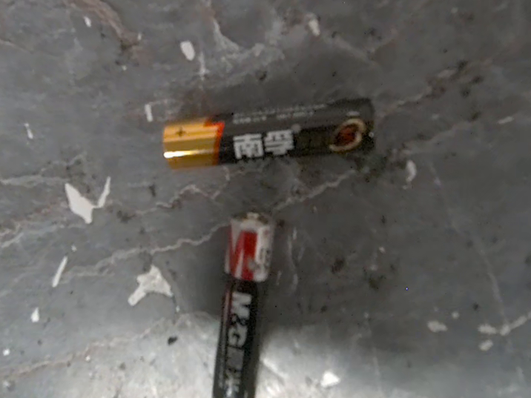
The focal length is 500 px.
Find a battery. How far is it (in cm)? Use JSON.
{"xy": [299, 131], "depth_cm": 9.8}
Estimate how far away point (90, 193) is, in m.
0.12
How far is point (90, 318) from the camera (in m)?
0.12
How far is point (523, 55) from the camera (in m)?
0.10
